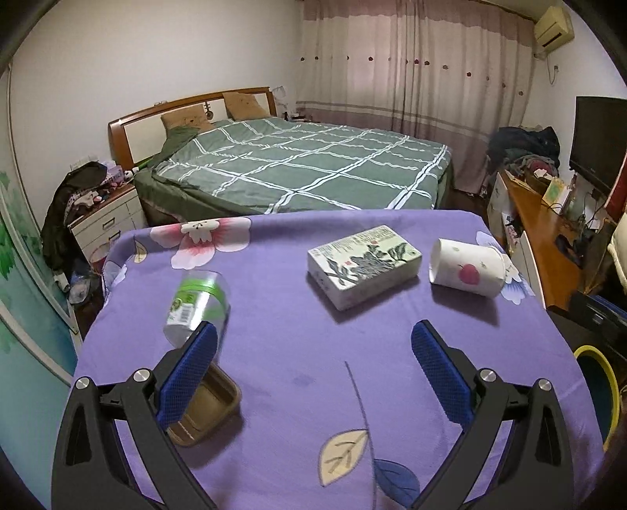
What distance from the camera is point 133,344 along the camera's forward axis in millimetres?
201

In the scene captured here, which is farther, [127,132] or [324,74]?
[324,74]

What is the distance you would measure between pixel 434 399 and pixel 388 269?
14.2cm

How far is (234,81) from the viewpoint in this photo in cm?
202.3

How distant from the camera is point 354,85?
2.43 m

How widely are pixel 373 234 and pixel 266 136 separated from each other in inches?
74.02

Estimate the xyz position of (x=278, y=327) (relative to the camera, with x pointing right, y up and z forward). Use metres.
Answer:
(-0.033, -0.069, 0.231)

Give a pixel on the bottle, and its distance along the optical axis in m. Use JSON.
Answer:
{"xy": [195, 306], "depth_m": 0.191}

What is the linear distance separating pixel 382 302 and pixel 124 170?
2.12m

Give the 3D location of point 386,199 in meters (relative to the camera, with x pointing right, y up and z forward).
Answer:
(0.263, 0.206, 0.801)

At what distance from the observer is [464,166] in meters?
2.21

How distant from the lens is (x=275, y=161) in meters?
1.21

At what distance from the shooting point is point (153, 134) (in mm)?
1532

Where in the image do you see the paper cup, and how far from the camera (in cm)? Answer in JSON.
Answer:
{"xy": [466, 270], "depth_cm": 22.7}

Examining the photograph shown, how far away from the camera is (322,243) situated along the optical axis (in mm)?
335

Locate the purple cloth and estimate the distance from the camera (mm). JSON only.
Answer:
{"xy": [297, 353], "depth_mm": 209}

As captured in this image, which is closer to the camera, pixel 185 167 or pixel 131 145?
pixel 185 167

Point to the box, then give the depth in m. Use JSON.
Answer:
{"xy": [362, 265], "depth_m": 0.254}

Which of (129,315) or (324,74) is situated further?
(324,74)

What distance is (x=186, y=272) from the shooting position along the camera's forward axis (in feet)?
0.96

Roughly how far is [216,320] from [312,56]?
3.54m
